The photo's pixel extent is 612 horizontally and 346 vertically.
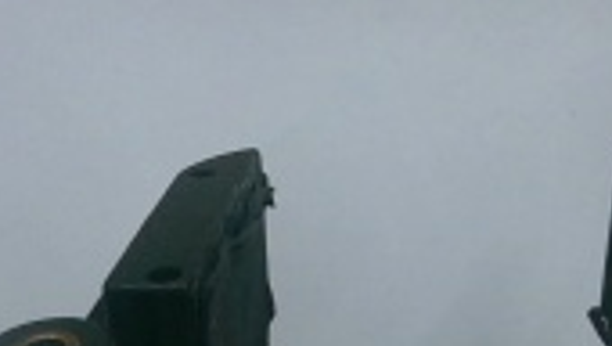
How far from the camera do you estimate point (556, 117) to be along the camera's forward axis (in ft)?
0.626

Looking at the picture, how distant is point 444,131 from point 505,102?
0.065ft

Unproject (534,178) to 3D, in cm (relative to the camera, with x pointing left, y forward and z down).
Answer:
(-5.3, 17.7, 0.1)

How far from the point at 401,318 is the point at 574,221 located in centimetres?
4.7

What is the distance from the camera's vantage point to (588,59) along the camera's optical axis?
0.676 ft

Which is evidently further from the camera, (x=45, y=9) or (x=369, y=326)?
(x=45, y=9)

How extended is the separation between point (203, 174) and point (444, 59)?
118 millimetres

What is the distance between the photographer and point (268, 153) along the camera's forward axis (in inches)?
7.19

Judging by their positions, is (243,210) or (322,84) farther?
(322,84)

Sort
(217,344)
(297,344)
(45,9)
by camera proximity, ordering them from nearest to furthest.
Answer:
(217,344) → (297,344) → (45,9)

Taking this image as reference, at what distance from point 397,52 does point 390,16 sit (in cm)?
1.5

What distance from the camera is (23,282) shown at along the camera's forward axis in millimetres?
159

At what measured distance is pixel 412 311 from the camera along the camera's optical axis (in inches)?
6.02

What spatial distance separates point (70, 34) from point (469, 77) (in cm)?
10.3

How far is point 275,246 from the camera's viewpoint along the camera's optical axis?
16.4 centimetres

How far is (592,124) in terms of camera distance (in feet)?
0.620

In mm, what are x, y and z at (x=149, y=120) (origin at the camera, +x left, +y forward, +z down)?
(36, 190, -12)

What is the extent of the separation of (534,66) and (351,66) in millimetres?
48

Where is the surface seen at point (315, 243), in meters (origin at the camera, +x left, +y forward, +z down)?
(-0.002, 0.165, 0.015)

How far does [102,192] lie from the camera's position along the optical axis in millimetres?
174

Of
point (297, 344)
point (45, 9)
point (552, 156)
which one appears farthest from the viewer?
point (45, 9)

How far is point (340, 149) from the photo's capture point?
18.3 cm

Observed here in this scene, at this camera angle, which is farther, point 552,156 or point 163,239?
point 552,156
